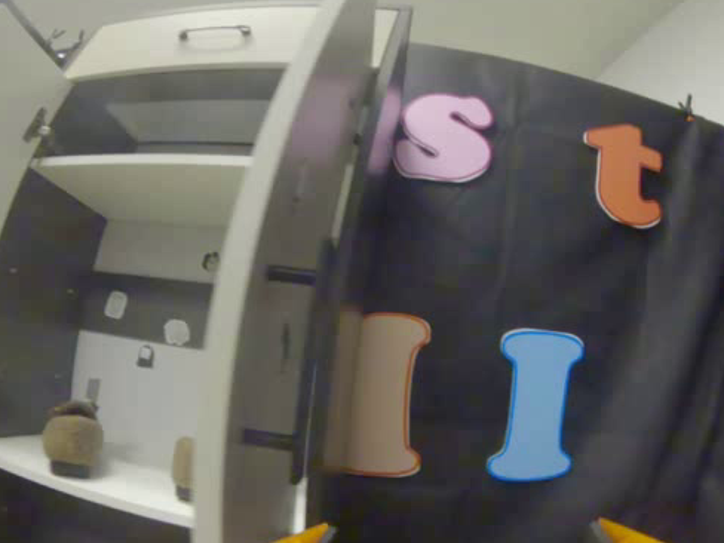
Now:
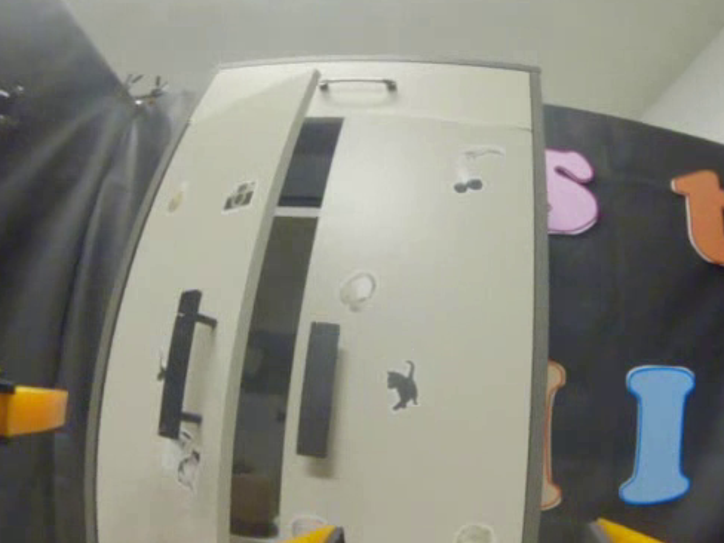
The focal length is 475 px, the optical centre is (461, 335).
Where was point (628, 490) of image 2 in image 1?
[497, 464]
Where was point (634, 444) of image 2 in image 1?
[506, 414]
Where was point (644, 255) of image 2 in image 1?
[540, 210]
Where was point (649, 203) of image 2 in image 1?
[553, 156]
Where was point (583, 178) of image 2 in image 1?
[480, 125]
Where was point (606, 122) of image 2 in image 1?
[520, 70]
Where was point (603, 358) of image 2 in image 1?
[476, 317]
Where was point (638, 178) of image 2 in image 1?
[545, 129]
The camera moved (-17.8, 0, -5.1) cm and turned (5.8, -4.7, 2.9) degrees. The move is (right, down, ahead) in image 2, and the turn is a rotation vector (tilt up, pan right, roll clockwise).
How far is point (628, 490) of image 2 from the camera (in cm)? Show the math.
In image 1: (497, 464)
Lens distortion: too large to triangulate
Depth by eye: about 84.3 cm
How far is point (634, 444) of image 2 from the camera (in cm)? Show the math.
In image 1: (506, 414)
Lens distortion: too large to triangulate
Depth by eye: about 86.4 cm
